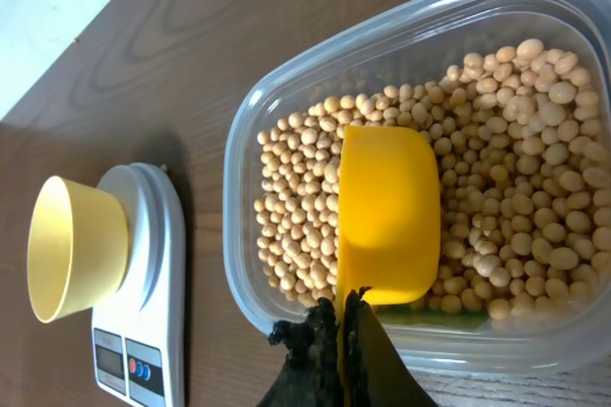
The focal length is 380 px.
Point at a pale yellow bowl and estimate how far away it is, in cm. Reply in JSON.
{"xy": [78, 238], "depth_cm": 27.6}
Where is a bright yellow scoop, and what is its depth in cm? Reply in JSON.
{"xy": [388, 195], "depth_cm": 12.3}
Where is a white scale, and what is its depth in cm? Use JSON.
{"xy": [138, 317], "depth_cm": 32.9}
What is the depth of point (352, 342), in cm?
7.5
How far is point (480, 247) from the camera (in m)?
0.129
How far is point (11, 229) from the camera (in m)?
0.733
